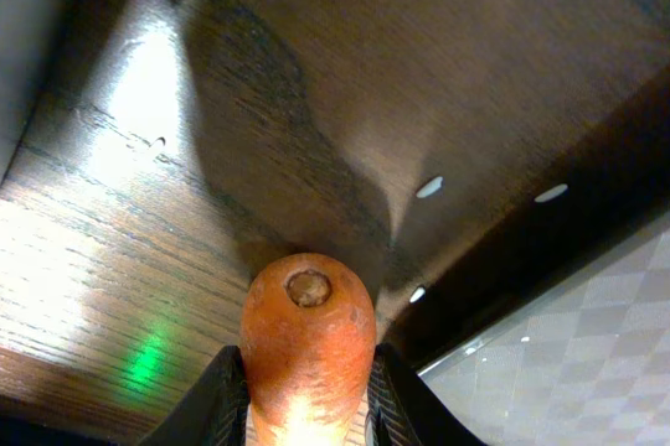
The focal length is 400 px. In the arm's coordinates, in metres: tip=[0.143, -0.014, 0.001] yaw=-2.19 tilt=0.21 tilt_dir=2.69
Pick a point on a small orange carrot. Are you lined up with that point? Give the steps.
Small orange carrot: at (307, 328)
Spot straight below the gripper: (305, 366)
Error right in the image ~ 0.000 m
Error up in the image ~ 0.022 m
Image right, in the arm's axes = (cos(yaw), sin(yaw)) = (cos(-2.19), sin(-2.19)) = (-0.580, -0.814)
Image up, in the arm's axes = (-sin(yaw), cos(yaw)) = (0.814, -0.580)
Move = error right * image right + error up * image up = 0.000 * (-0.580, -0.814) + 0.022 * (0.814, -0.580) = (0.018, -0.013) m
New position = tip + move = (0.143, -0.014) + (0.018, -0.013) = (0.161, -0.027) m
Length of the move = sqrt(0.018**2 + (-0.013)**2) = 0.022 m
Lined up (within 0.02 m)? 0.022 >= 0.02, so no
